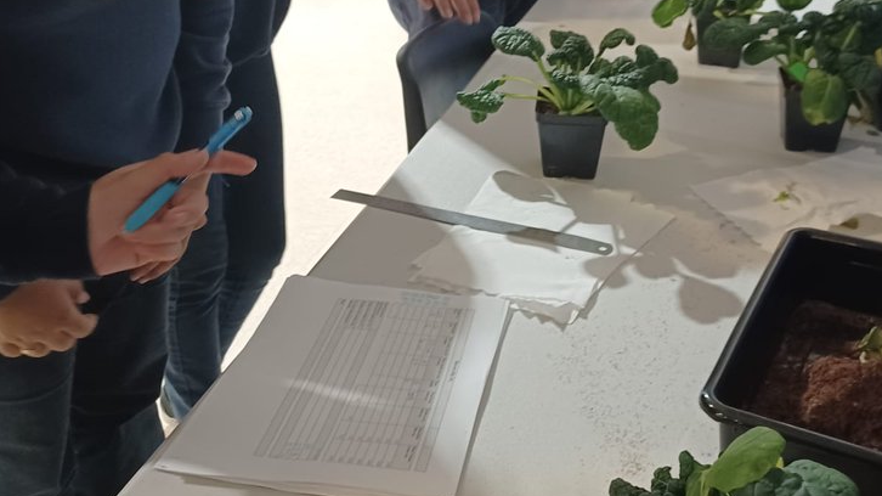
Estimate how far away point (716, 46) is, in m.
1.519
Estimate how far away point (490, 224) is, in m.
1.074
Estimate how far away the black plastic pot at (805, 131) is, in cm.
124.5
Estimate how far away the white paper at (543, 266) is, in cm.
103.2
